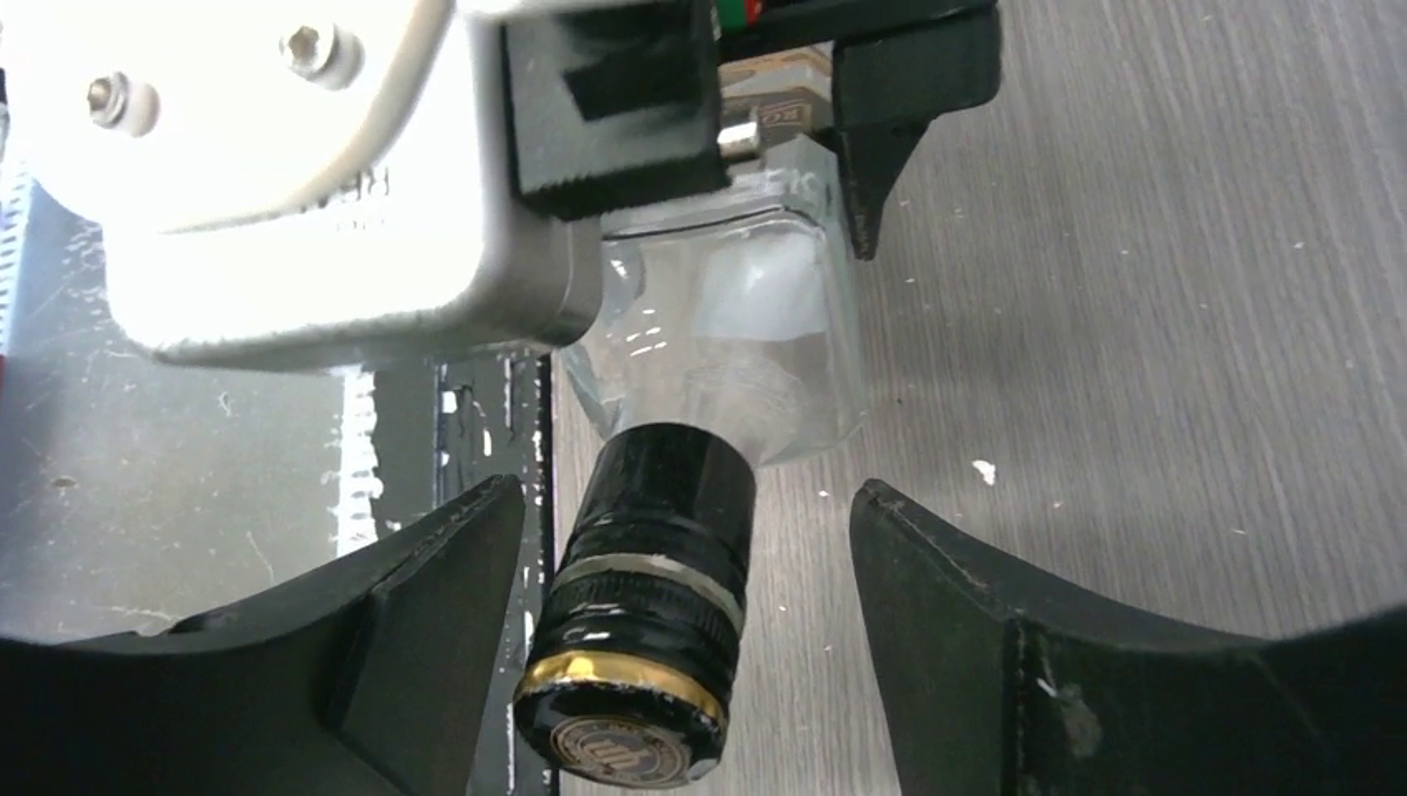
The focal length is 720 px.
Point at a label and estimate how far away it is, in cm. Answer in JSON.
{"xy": [613, 750], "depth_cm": 10.3}
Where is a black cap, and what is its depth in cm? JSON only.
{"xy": [623, 697], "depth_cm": 9.7}
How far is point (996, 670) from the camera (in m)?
0.079
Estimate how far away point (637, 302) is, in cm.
14.7
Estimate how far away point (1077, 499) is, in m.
0.260
